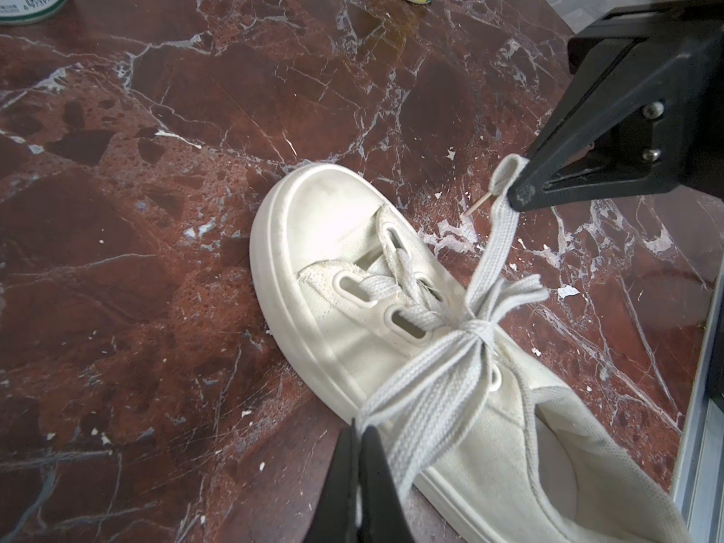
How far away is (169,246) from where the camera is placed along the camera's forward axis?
17.5 centimetres

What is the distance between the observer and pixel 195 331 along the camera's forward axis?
6.53 inches

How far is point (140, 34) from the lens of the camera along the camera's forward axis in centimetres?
21.2

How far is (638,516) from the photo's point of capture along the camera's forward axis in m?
0.131

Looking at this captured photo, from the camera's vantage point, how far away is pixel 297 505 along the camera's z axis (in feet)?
0.514

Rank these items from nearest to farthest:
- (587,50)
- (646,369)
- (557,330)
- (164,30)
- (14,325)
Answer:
(14,325) → (587,50) → (164,30) → (557,330) → (646,369)

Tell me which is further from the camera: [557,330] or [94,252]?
[557,330]

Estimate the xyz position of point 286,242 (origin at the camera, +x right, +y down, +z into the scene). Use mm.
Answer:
(-38, -13, 152)

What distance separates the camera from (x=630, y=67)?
0.133m

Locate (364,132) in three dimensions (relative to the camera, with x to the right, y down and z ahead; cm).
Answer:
(0.2, -10.9, 25.6)

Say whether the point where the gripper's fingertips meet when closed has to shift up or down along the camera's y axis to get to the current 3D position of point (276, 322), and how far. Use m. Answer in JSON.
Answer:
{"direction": "up", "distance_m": 0.025}

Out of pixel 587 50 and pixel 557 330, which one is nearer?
pixel 587 50

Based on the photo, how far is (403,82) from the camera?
29.6cm

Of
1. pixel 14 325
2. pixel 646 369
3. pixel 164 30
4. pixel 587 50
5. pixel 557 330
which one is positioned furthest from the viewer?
pixel 646 369

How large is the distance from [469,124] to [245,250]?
25.3 centimetres

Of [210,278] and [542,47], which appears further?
[542,47]

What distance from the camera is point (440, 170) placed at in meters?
0.274

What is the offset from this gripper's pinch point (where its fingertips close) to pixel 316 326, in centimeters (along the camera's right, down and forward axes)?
(-2.1, -2.6, 5.4)

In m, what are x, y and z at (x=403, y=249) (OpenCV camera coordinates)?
(0.023, -0.011, 0.167)

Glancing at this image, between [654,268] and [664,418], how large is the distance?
0.516 feet

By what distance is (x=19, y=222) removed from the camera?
0.154 m

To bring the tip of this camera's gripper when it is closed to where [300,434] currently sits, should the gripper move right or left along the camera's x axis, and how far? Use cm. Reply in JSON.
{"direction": "left", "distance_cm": 3.3}

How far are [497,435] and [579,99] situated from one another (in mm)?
149

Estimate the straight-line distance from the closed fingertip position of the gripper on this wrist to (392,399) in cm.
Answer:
1.8

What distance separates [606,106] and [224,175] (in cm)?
20.9

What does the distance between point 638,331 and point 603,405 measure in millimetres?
98

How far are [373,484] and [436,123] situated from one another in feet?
0.963
